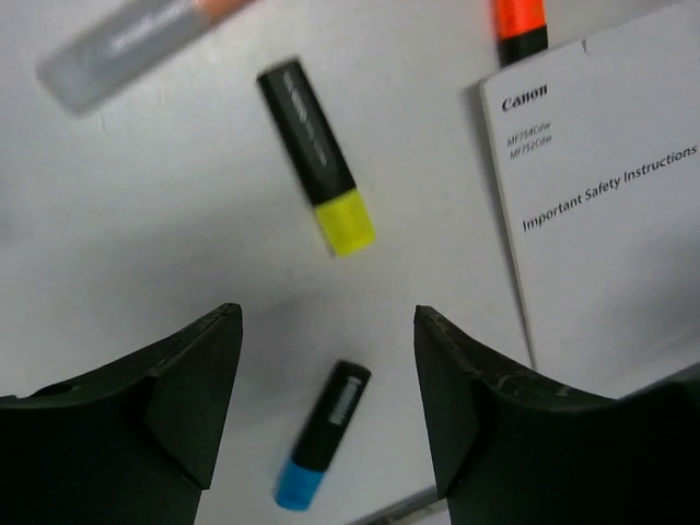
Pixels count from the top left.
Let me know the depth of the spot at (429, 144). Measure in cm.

Approximately 25.5 centimetres

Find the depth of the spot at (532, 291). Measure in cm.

Approximately 29.6 centimetres

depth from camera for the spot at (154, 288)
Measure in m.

Approximately 0.232 metres

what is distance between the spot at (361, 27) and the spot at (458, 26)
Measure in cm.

Approximately 5.8 centimetres

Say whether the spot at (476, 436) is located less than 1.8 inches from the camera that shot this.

Nope

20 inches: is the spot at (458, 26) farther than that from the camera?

Nope

